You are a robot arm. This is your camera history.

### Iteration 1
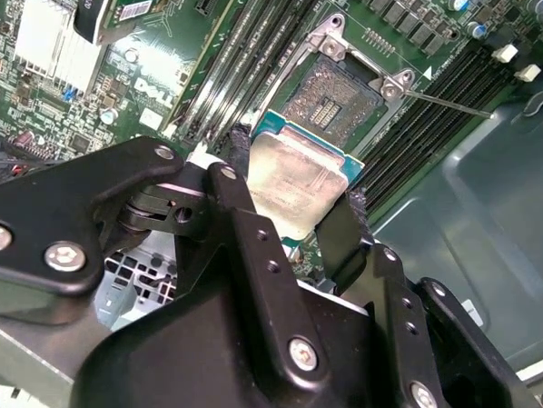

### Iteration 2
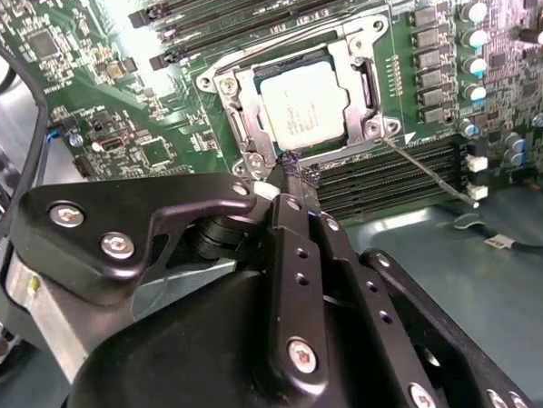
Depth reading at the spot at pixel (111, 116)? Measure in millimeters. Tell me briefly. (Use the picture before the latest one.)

Approximately 240 mm.

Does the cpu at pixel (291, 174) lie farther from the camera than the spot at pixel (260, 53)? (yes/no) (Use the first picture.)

no

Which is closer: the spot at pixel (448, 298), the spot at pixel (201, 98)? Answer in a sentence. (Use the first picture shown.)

Pretty sure it's the spot at pixel (448, 298).

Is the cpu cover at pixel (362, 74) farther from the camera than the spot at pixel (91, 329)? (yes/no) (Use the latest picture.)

yes

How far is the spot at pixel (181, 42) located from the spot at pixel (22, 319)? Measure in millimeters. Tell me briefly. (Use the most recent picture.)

Around 150 mm.

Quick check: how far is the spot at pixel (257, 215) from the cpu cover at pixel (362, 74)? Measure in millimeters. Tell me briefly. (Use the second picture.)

Around 117 mm.

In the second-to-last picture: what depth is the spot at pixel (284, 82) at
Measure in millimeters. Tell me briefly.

Estimated at 225 mm.

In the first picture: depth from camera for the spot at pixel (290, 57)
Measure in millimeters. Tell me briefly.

About 216 mm from the camera.

